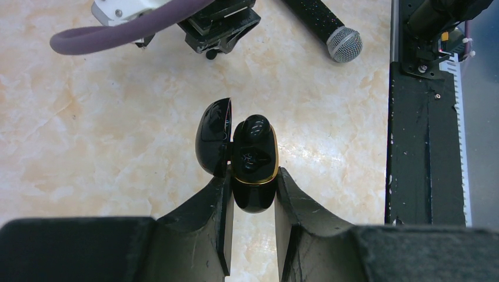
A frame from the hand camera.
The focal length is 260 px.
Query: Edge to edge, how wide is the lid? (Unit: centimetres)
Result: Best guess: 1.6 cm.
Query: Compute the norm of the vector from the microphone near (340, 37) to the lid near (213, 129). (Unit: centimetres)
Result: Estimated: 33.6 cm.
Query: What's farther from the viewpoint: the lid or the microphone near (340, 37)?
Result: The microphone, I'd say.
